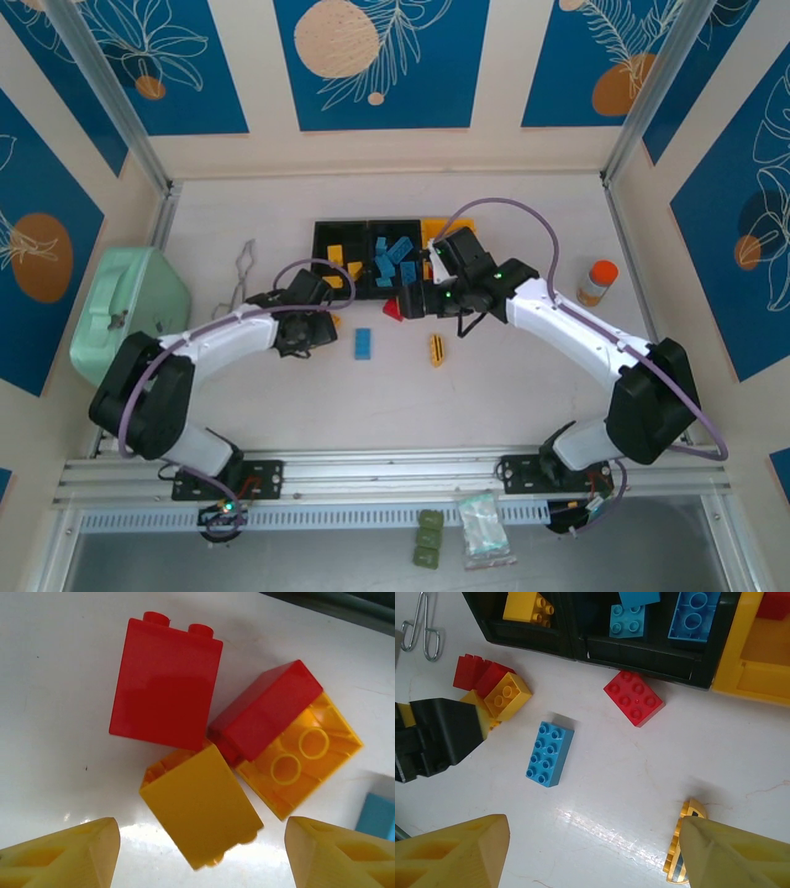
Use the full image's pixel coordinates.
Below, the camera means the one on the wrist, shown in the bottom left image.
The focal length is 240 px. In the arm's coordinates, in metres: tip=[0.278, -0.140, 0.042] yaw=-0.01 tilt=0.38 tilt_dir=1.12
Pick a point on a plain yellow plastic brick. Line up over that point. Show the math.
Plain yellow plastic brick: at (200, 804)
Spot straight below the gripper: (201, 829)
Error right in the picture ≈ -0.001 m
Error up in the picture ≈ 0.012 m
Picture right, in the arm's axes = (cos(yaw), sin(yaw)) = (cos(-0.01), sin(-0.01)) = (1.000, -0.010)
Picture up, in the arm's axes = (-sin(yaw), cos(yaw)) = (0.010, 1.000)
Move = error right × picture right + error up × picture up = -0.001 × (1.000, -0.010) + 0.012 × (0.010, 1.000) = (-0.001, 0.012) m
Target = tip + move = (0.278, -0.140) + (-0.001, 0.012) = (0.277, -0.128) m
Distance to move = √((-0.001)² + 0.012²) = 0.012 m
Lined up before the move (within 0.02 m)? 0.012 < 0.02, so yes
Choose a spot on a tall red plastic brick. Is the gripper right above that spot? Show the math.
Tall red plastic brick: at (165, 684)
Spot straight below the gripper: (201, 829)
Error right in the picture ≈ -0.013 m
Error up in the picture ≈ 0.054 m
Picture right, in the arm's axes = (cos(yaw), sin(yaw)) = (cos(-0.01), sin(-0.01)) = (1.000, -0.010)
Picture up, in the arm's axes = (-sin(yaw), cos(yaw)) = (0.010, 1.000)
Move = error right × picture right + error up × picture up = -0.013 × (1.000, -0.010) + 0.054 × (0.010, 1.000) = (-0.012, 0.054) m
Target = tip + move = (0.278, -0.140) + (-0.012, 0.054) = (0.266, -0.086) m
Distance to move = √((-0.012)² + 0.054²) = 0.055 m
Lined up (within 0.02 m)? 0.055 ≥ 0.02, so no
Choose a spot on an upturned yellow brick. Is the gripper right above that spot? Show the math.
Upturned yellow brick: at (302, 755)
Spot straight below the gripper: (201, 829)
Error right in the picture ≈ 0.045 m
Error up in the picture ≈ 0.026 m
Picture right, in the arm's axes = (cos(yaw), sin(yaw)) = (cos(-0.01), sin(-0.01)) = (1.000, -0.010)
Picture up, in the arm's axes = (-sin(yaw), cos(yaw)) = (0.010, 1.000)
Move = error right × picture right + error up × picture up = 0.045 × (1.000, -0.010) + 0.026 × (0.010, 1.000) = (0.045, 0.026) m
Target = tip + move = (0.278, -0.140) + (0.045, 0.026) = (0.323, -0.114) m
Distance to move = √(0.045² + 0.026²) = 0.052 m
Lined up (within 0.02 m)? 0.052 ≥ 0.02, so no
